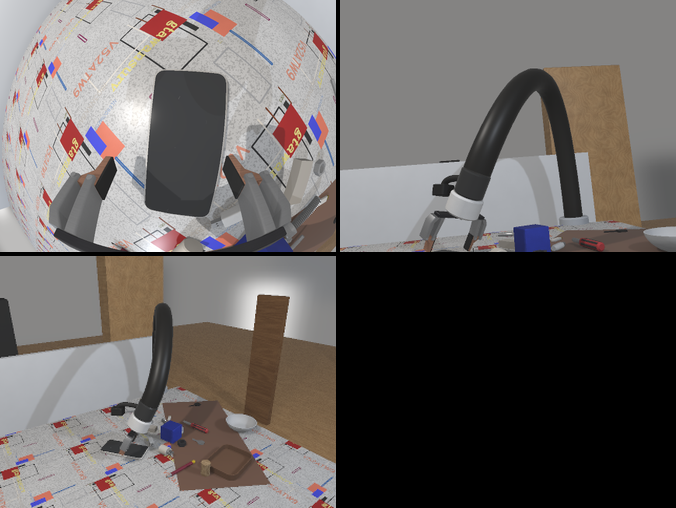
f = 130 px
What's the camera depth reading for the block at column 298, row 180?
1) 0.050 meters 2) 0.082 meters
2
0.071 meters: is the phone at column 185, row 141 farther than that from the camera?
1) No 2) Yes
2
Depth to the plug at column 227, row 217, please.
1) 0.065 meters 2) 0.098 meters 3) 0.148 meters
2
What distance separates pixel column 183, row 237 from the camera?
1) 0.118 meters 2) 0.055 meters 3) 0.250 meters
1
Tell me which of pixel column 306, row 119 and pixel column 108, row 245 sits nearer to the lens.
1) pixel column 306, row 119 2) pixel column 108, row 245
1
